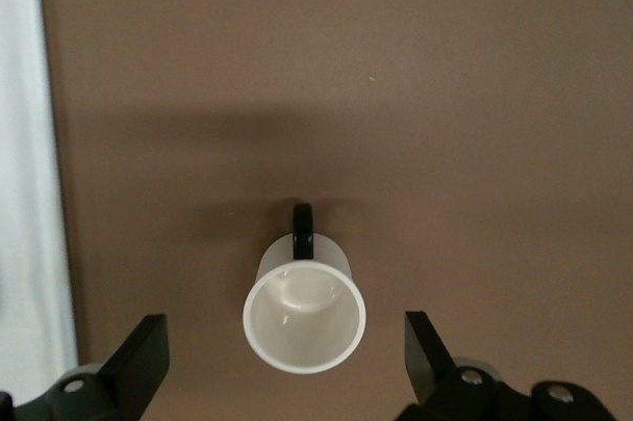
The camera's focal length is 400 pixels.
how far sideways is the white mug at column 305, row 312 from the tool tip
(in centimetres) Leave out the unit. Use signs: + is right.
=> +0.6
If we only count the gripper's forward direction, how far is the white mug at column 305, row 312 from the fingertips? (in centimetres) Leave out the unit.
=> 22.6
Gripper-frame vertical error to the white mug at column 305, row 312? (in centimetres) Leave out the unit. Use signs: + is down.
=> +10.6
